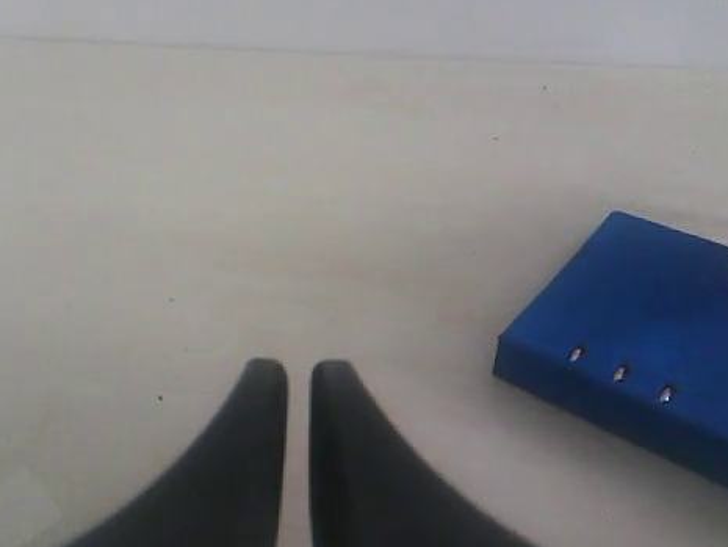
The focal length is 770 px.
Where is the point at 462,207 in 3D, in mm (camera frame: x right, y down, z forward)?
(61, -41, 483)

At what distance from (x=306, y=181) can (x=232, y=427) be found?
1.384 ft

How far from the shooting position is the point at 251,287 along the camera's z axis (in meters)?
0.417

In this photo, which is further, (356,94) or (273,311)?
(356,94)

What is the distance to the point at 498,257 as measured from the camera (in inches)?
17.43

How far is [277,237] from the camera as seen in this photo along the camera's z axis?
45.4 cm

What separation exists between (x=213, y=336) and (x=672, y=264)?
0.236 metres

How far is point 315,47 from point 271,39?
0.039m

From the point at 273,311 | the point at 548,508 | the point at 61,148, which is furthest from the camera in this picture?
the point at 61,148

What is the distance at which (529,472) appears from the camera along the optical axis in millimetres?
330

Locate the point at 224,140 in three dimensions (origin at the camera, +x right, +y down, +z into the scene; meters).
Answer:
(-0.100, -0.096, 0.545)

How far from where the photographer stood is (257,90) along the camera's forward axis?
2.000ft

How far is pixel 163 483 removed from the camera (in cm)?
7.5

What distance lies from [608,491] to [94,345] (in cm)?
24.3

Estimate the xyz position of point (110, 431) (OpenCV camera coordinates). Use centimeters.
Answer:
(-11.2, 7.0, 33.8)

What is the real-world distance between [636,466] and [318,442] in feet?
0.905

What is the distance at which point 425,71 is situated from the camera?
2.098 feet

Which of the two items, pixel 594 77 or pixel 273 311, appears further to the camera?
pixel 594 77

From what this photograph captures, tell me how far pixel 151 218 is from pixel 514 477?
263mm

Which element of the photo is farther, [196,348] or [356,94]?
[356,94]

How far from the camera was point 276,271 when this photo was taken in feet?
1.403

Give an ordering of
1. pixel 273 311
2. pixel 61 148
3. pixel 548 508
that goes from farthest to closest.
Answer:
pixel 61 148 → pixel 273 311 → pixel 548 508

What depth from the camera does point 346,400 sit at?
3.95 inches
